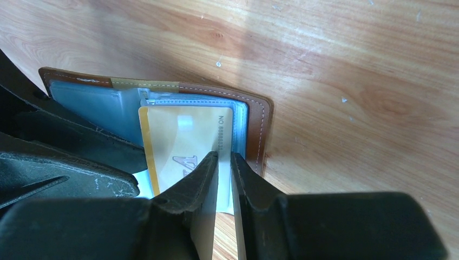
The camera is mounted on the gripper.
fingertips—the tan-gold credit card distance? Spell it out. Three centimetres
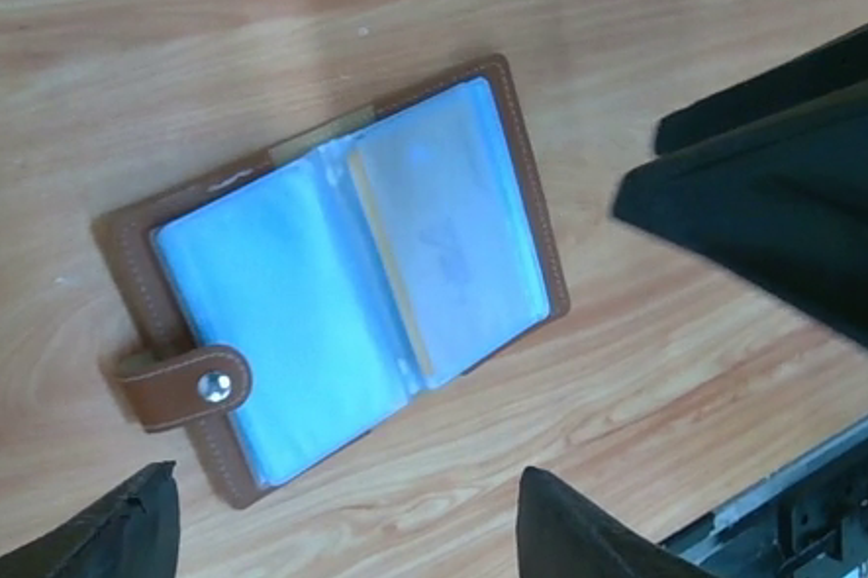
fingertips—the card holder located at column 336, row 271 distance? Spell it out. Fourteen centimetres
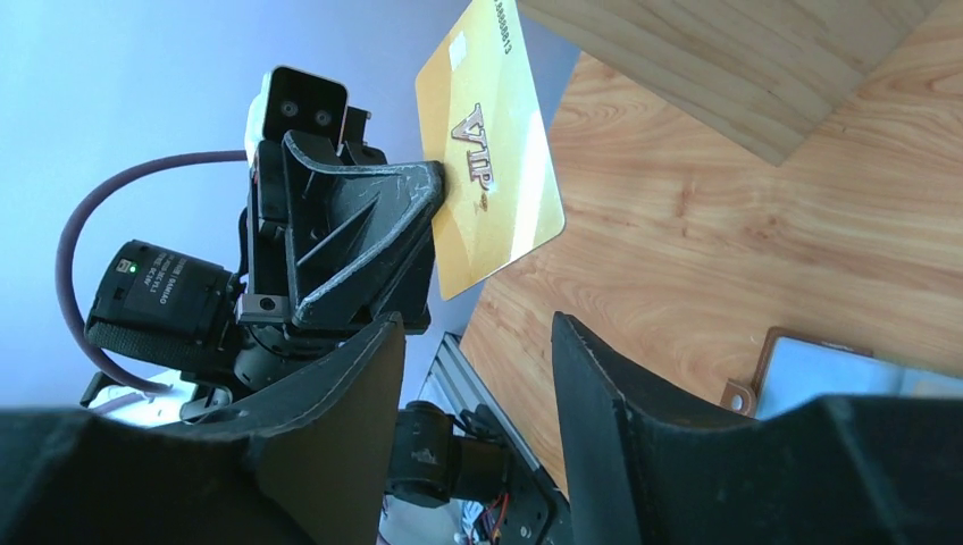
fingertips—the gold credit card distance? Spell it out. Four centimetres
